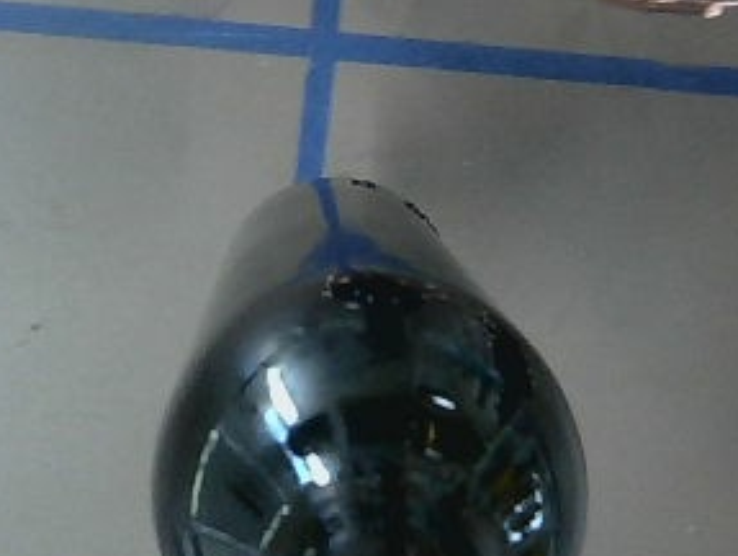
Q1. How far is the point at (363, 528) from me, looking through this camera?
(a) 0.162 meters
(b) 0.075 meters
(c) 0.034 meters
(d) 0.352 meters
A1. a

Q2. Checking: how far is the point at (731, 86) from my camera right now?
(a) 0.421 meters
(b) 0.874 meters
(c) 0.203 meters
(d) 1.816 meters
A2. a

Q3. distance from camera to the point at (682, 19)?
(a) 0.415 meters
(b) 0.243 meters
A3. a

